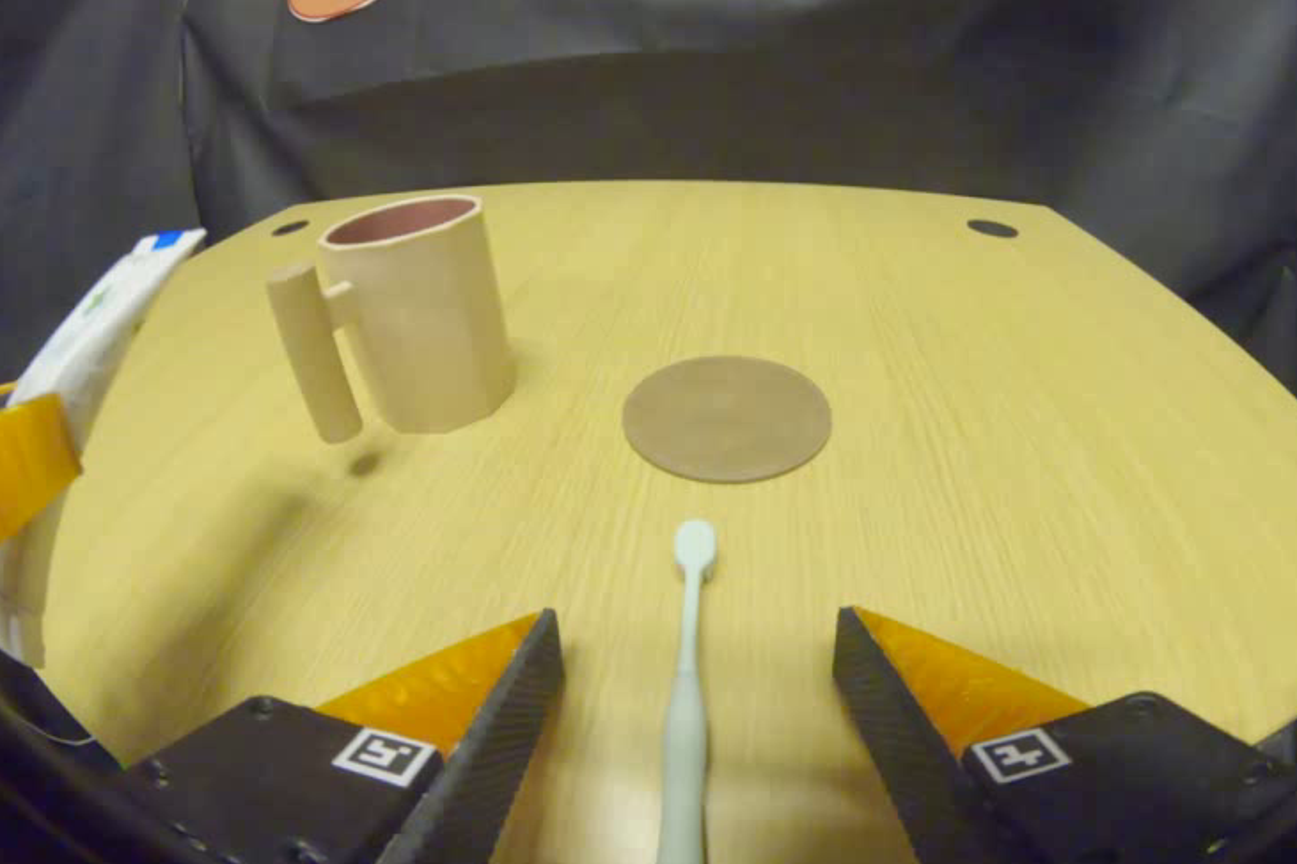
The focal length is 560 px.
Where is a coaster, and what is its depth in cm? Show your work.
Pixel: (726, 416)
Edge pixels: (621, 419), (831, 419)
Size in pixels = 831 - 621 = 210 px
True size ≈ 9.2 cm
Distance = focal length × true size / size in pixels = 560 × 9.2 / 210 = 24.5 cm
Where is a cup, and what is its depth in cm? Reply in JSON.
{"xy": [419, 314], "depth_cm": 19.6}
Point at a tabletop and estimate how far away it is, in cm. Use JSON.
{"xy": [1074, 456], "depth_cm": 21.2}
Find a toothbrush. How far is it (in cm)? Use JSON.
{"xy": [683, 760], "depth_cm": 10.7}
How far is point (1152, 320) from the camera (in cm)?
33.3
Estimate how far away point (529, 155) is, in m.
0.64
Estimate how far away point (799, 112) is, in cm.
56.4
